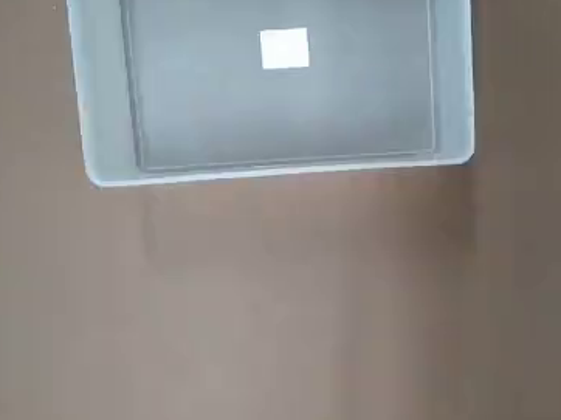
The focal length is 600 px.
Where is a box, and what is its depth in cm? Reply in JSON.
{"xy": [268, 50], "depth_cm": 58.0}
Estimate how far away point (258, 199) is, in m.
0.598
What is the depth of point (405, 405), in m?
0.630
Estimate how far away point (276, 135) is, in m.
0.592
